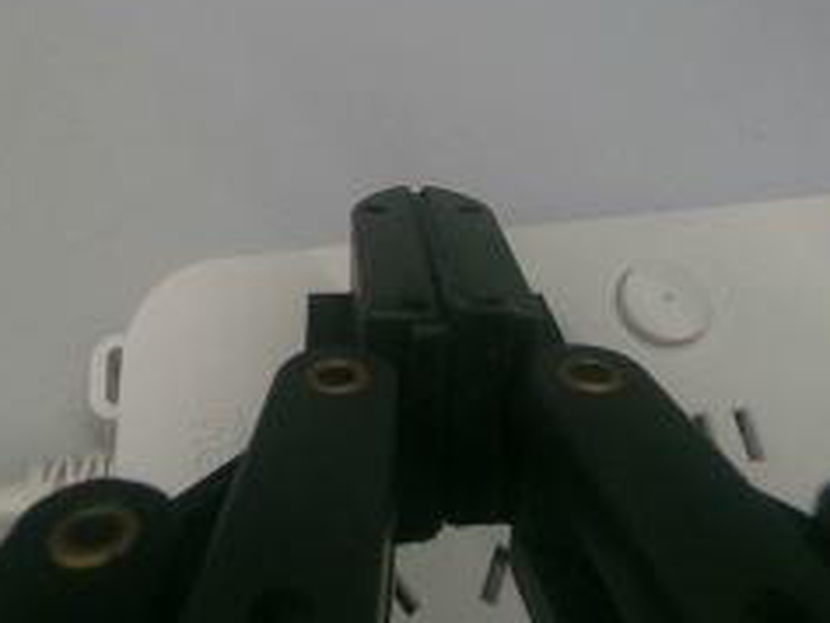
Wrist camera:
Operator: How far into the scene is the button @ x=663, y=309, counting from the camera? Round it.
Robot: Roughly 12 centimetres from the viewpoint.
